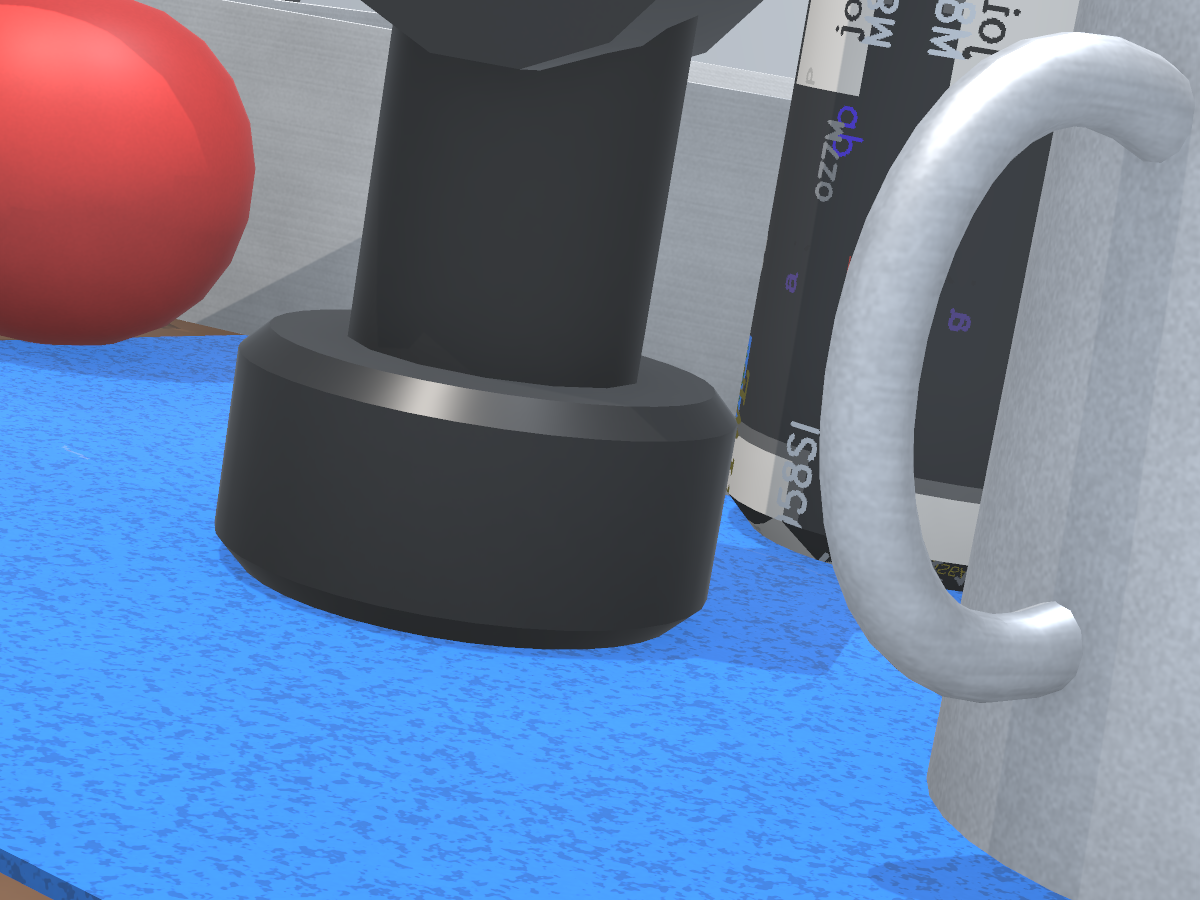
The Euclidean distance from point (314, 667) to the mug at (1059, 459) measures 9.9 centimetres.
The Euclidean distance from point (975, 26) to point (110, 228) measures 17.7 centimetres.
The Euclidean distance from point (813, 67) to point (1010, 754) measures 17.2 centimetres.
The Euclidean distance from point (507, 33) to point (600, 358) measures 5.0 centimetres.
Comparing point (110, 228) with the mug at (1059, 459), the nearer to the camera is the mug at (1059, 459).
From where the picture was taken, point (975, 26) is about 38.5 centimetres away.
Point (600, 358) has a depth from the camera of 33.6 centimetres.
Between point (813, 67) and point (314, 667), the object deeper in the scene is point (813, 67).
